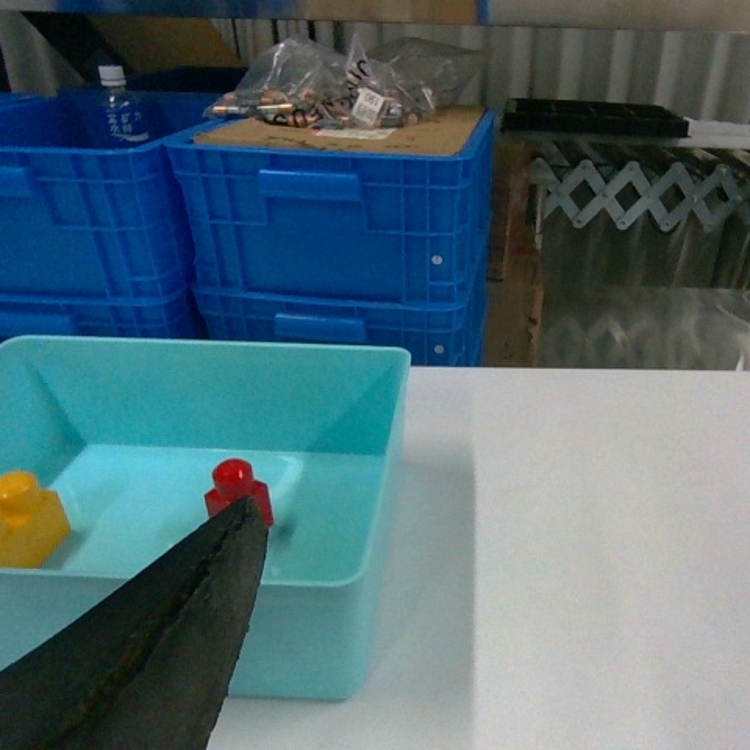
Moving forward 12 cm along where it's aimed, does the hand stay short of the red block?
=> yes
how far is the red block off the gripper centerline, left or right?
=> For the fingers to line up with the red block, the hand should shift 15.7 cm left.
